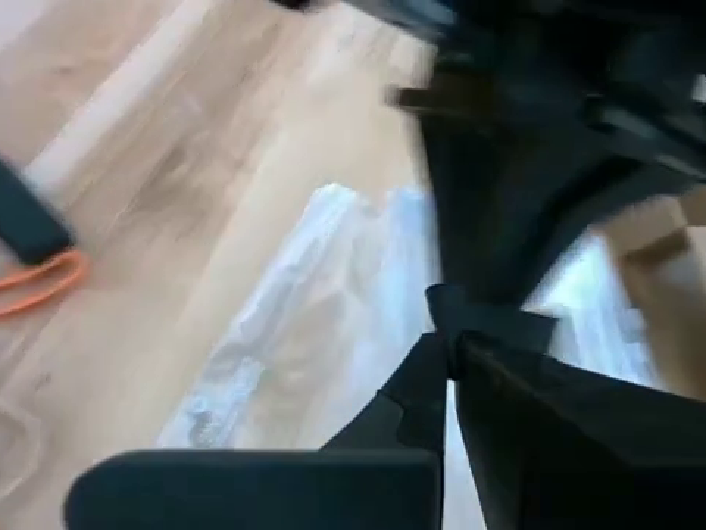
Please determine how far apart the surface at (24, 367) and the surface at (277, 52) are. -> About 224 mm apart.
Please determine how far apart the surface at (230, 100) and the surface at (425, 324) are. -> About 171 mm apart.
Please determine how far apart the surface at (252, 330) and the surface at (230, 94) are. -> About 142 mm apart.
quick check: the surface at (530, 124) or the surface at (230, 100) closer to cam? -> The surface at (530, 124) sits closer.
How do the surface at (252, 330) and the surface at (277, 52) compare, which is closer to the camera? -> The surface at (252, 330) is closer.
